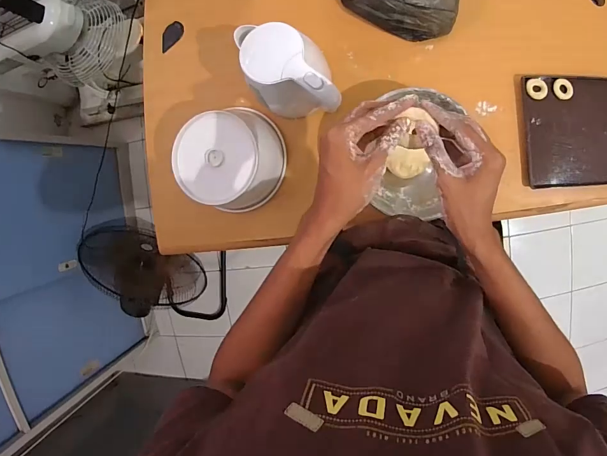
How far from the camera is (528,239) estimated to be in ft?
4.628

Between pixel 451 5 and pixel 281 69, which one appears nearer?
pixel 281 69

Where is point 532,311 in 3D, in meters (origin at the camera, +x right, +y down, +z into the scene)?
(0.244, 0.096, 0.366)

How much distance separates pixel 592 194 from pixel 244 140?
2.392 feet

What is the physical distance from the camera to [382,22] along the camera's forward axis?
27.62 inches

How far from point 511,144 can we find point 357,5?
42.6 cm

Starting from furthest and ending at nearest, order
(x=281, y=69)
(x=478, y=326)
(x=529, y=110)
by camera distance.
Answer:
(x=529, y=110) → (x=281, y=69) → (x=478, y=326)

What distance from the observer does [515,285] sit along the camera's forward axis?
37.1 centimetres

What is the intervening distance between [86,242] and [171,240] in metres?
0.664

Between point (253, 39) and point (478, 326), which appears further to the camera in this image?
point (253, 39)

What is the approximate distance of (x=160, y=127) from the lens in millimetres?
817

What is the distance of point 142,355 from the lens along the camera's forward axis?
1.642 meters

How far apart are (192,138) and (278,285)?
0.381 metres

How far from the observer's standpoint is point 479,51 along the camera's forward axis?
2.281 feet

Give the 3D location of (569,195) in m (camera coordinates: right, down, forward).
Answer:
(0.559, -0.058, 0.688)

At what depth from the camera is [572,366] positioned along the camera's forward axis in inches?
13.88

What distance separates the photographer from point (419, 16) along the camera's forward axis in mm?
639

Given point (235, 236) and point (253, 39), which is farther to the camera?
point (235, 236)

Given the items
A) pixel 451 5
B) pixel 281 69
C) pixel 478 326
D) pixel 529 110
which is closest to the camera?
pixel 478 326

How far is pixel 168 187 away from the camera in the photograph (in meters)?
0.809

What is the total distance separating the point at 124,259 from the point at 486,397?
132.6 centimetres

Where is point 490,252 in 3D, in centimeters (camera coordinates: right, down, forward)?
(19.2, 2.9, 37.4)

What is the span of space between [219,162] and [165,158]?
0.210 metres
